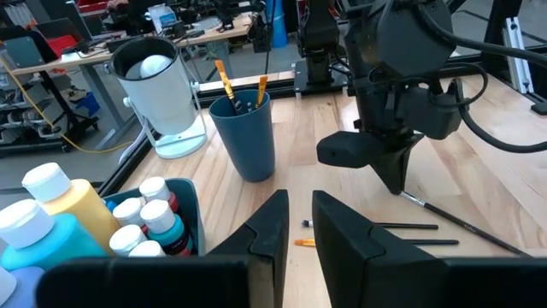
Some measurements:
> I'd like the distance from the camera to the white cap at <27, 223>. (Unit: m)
0.188 meters
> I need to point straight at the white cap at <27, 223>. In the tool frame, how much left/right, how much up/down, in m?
0.181 meters to the left, then 0.052 meters down
